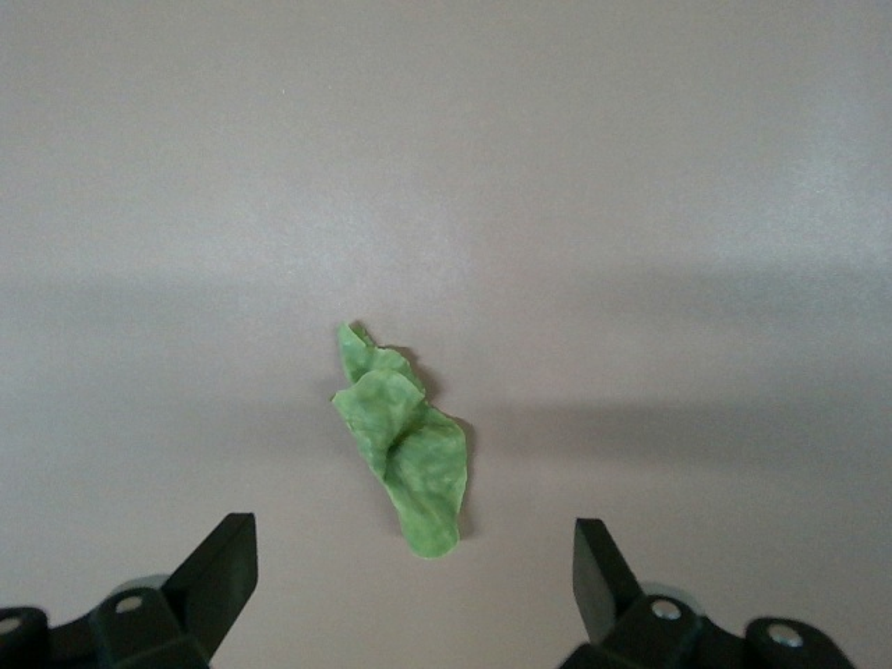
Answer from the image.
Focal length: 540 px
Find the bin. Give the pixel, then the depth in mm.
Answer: not found
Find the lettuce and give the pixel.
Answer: (400,443)
